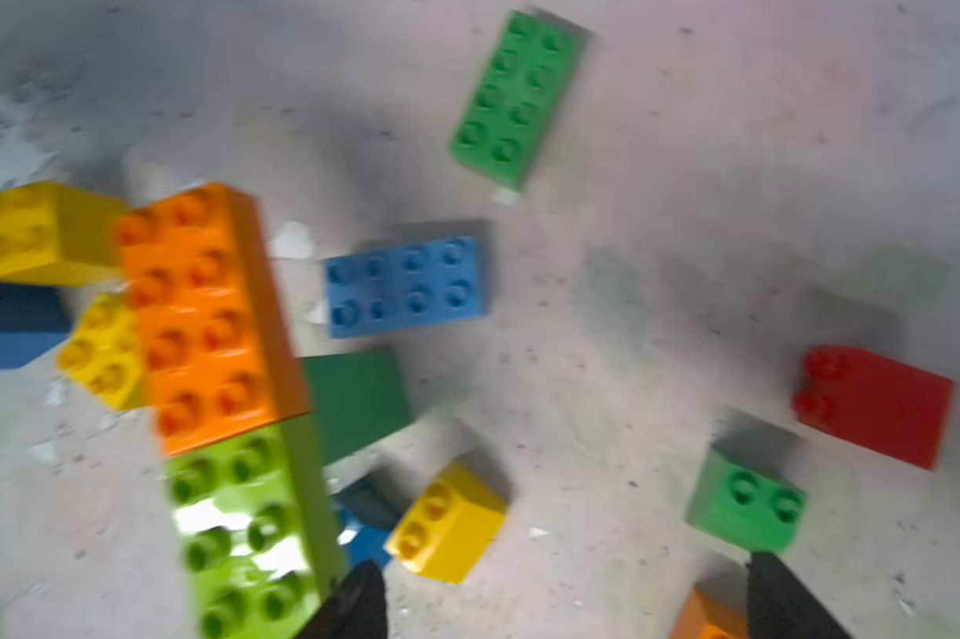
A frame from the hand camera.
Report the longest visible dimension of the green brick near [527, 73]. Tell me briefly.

Roughly 7 centimetres at its longest.

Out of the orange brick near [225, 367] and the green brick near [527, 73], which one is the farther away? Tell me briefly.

the green brick

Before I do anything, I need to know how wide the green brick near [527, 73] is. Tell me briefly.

Looks like 3 centimetres.

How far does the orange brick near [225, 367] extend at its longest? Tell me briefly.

I'd guess 6 centimetres.

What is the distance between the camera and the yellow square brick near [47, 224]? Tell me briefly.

Around 21 centimetres.

